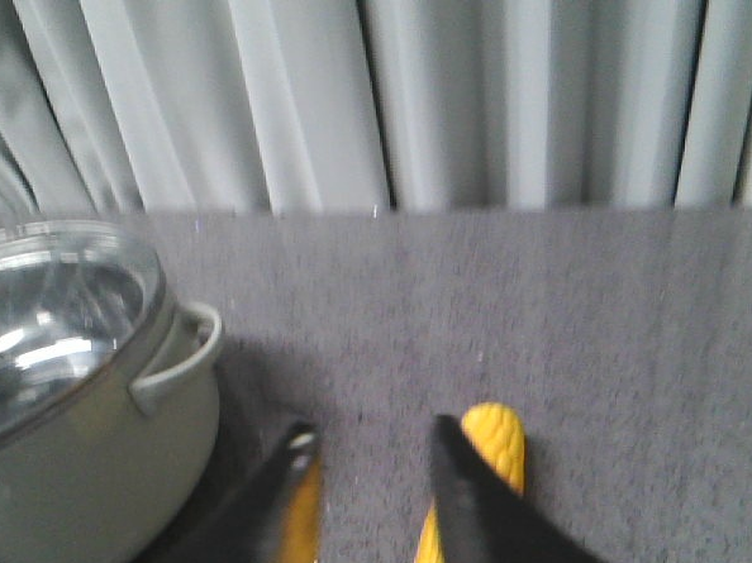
If this image is rotated 90 degrees clockwise, would the corn at column 491, row 424 end up below or above the gripper? -> Below.
From the camera's view, which side of the corn at column 491, row 424, right or left, is nearer to the gripper? -> Left.
